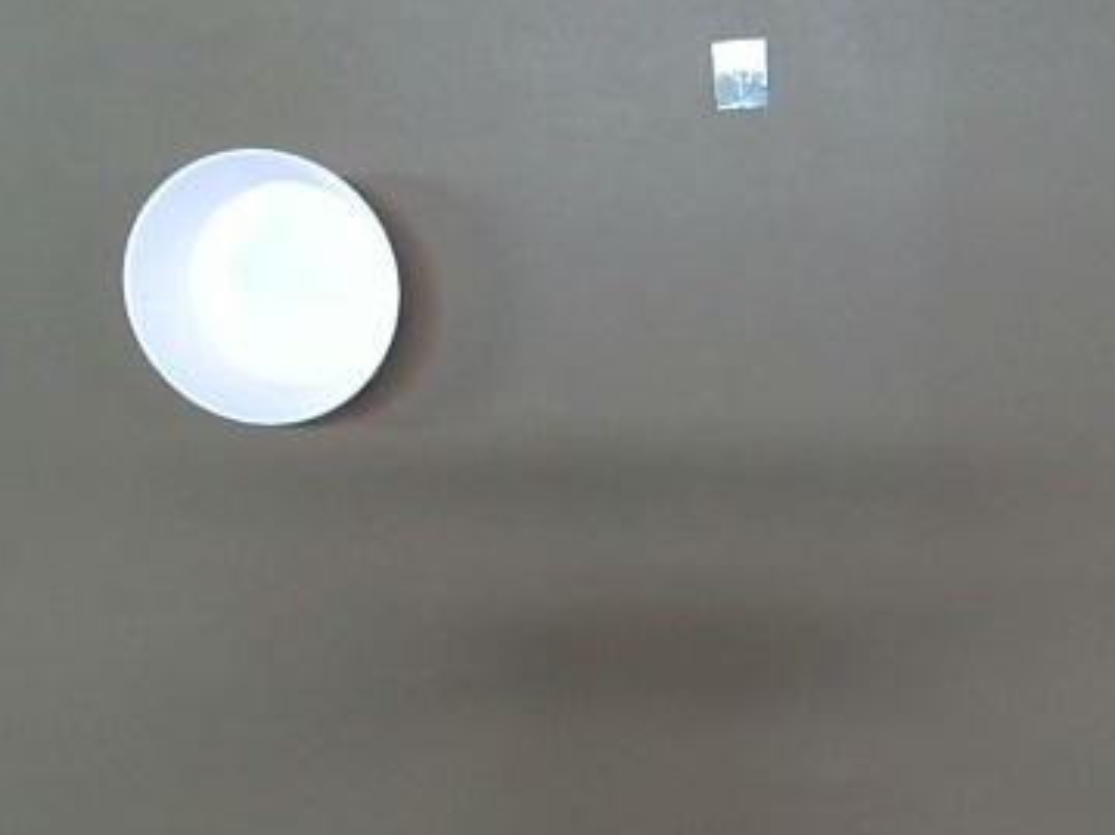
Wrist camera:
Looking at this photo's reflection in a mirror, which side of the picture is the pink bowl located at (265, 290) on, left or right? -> Right
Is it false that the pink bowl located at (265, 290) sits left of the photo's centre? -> No
